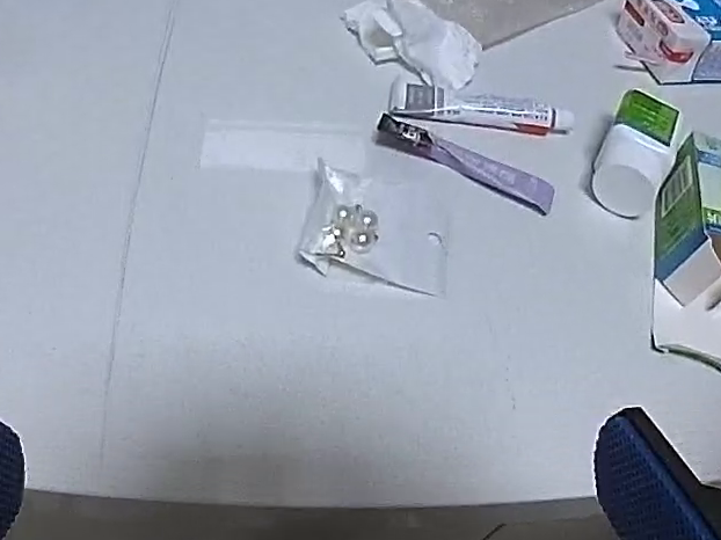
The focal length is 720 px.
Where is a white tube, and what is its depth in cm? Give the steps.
Pixel: (412, 100)
Endpoints: (390, 98), (573, 120)
Apparent size = √((573 - 390)² + (120 - 98)²) = 184 px
Physical size ≈ 11.0 cm
Depth = focal length · physical size / apparent size = 720 · 11.0 / 184 = 43.0 cm
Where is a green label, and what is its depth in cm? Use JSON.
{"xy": [643, 110], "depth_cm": 36.5}
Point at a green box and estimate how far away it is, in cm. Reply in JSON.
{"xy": [714, 210], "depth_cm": 31.3}
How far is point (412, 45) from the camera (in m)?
0.415
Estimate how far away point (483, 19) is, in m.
0.466
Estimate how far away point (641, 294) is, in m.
0.338
